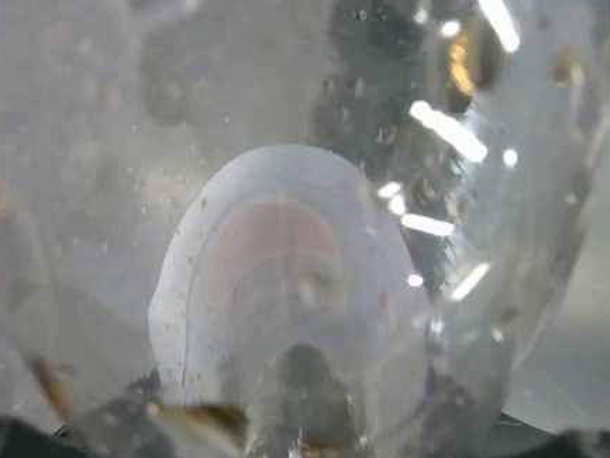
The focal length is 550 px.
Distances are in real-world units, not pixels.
The straight-line distance between the spot at pixel x=606, y=231 and the spot at pixel x=578, y=281 is 5.2 centimetres.
The spot at pixel x=2, y=361 is at a depth of 29.1 centimetres.
Measured from the camera, the spot at pixel x=606, y=231 is 44.5 centimetres away.
The z-distance from the camera to the spot at pixel x=54, y=454 is 3.2 centimetres.
